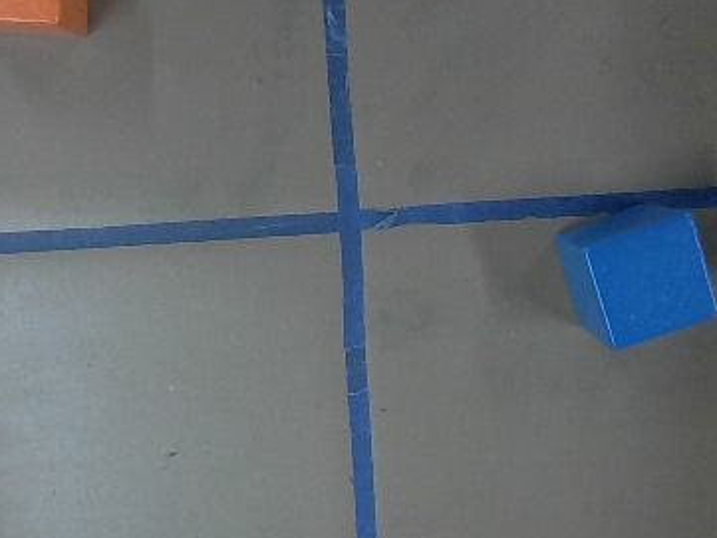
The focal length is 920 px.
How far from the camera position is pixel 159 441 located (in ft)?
1.475

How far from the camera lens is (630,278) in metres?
0.400

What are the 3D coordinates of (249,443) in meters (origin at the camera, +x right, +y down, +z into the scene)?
(-0.054, 0.086, 0.452)

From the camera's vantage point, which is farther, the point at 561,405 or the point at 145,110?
the point at 561,405

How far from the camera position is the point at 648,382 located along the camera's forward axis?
0.458 m

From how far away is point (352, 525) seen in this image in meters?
0.461

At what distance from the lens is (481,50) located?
0.431 meters

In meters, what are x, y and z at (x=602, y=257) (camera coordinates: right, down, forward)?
(0.105, -0.005, 0.398)

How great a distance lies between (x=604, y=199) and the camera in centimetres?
44.3

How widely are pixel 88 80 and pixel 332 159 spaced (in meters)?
0.117

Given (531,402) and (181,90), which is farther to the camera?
(531,402)

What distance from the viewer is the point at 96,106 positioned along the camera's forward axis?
1.398 feet

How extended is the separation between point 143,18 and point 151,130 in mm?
50

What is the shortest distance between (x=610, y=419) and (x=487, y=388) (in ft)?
0.211

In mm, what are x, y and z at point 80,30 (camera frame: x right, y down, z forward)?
(-123, -105, 409)

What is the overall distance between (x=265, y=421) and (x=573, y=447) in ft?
0.505

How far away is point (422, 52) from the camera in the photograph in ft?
1.410

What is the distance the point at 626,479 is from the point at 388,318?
0.482 ft

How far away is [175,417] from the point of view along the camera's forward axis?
1.472 ft

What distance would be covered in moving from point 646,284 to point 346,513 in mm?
184
